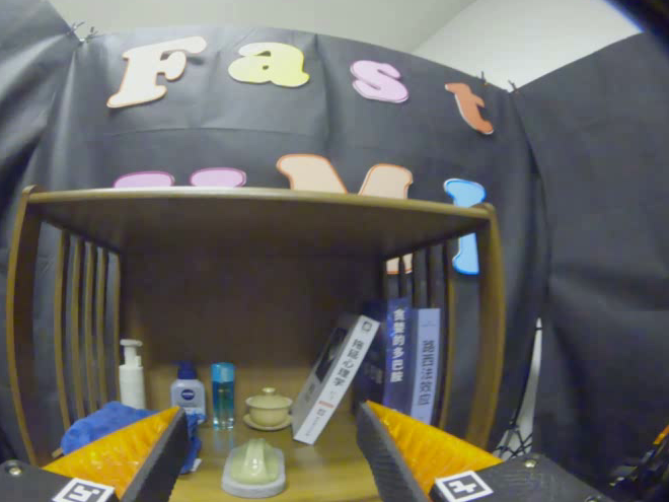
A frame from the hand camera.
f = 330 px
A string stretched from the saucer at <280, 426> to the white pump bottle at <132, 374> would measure 28 cm.
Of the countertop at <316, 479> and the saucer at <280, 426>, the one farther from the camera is the saucer.
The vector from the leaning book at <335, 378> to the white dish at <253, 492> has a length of 24 cm.
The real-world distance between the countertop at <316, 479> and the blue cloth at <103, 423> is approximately 31 cm.
